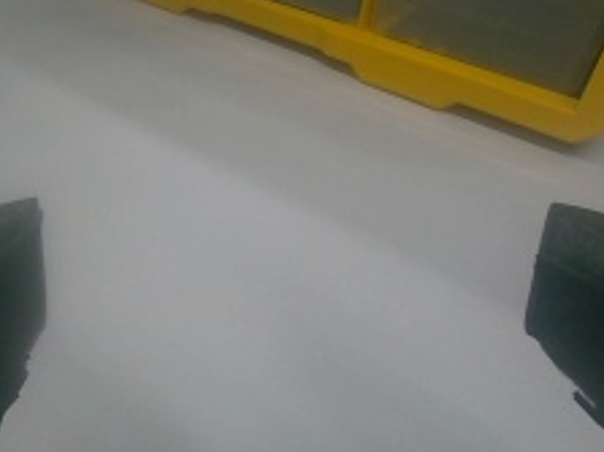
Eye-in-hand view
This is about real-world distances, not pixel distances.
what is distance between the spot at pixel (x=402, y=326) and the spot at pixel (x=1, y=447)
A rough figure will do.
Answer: They're about 0.13 m apart.
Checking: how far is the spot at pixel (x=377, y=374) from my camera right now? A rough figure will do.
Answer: The camera is 0.20 m from the spot at pixel (x=377, y=374).
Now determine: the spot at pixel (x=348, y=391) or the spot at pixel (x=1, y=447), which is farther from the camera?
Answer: The spot at pixel (x=348, y=391) lies farther out.
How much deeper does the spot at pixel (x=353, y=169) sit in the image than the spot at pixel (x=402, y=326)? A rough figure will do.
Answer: About 0.07 m further away.
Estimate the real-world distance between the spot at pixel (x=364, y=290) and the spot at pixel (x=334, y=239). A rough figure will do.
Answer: ~0.03 m
